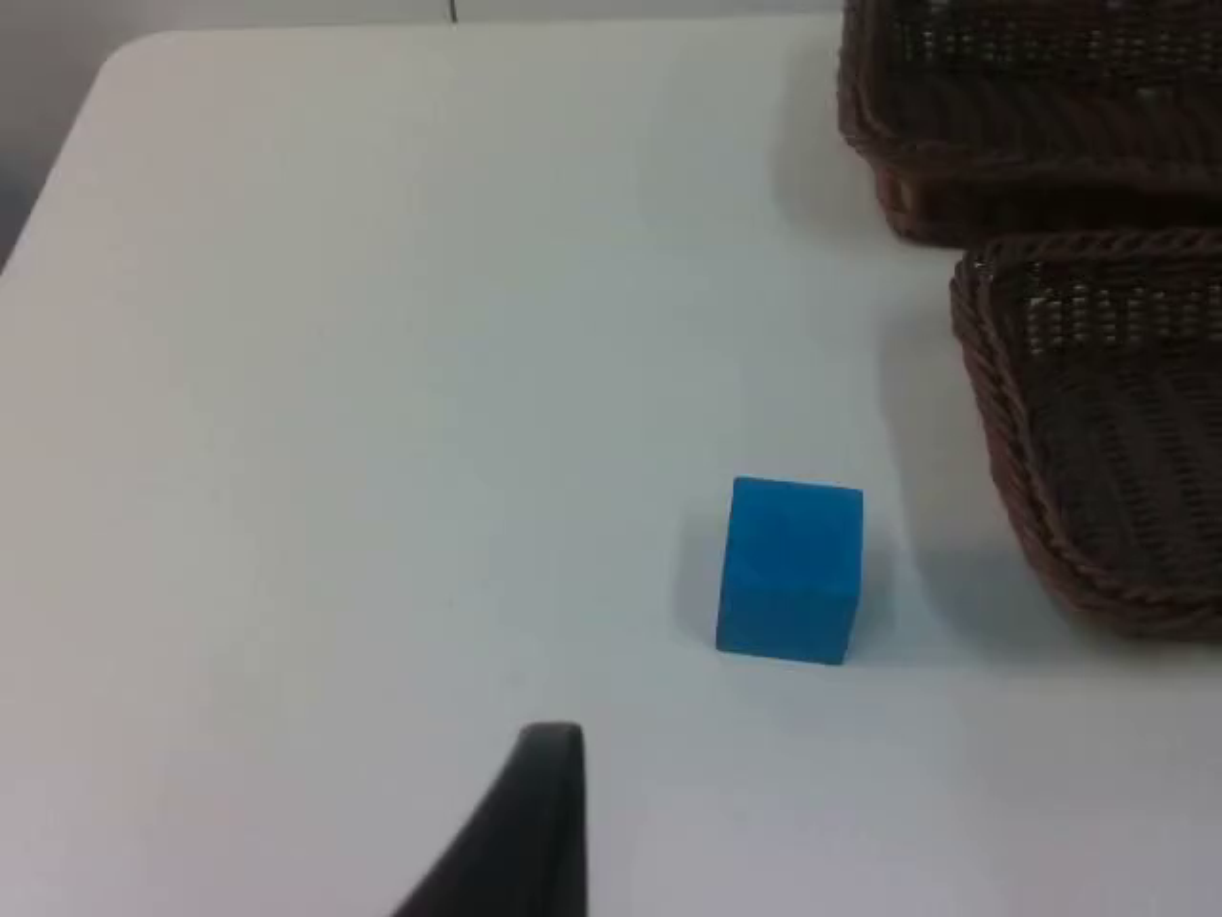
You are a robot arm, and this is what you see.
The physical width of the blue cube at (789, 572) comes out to 2 in.
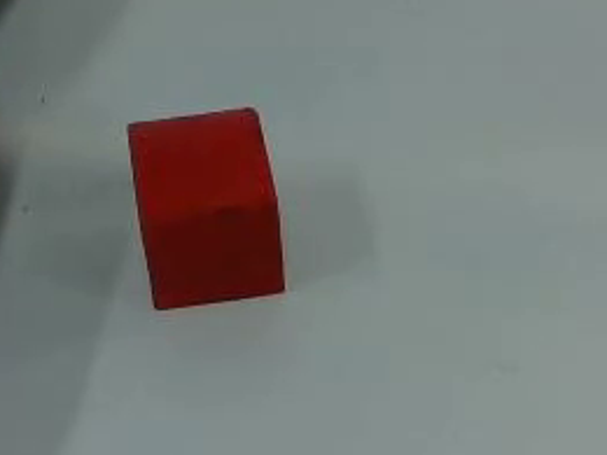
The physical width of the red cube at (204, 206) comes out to 2 in.
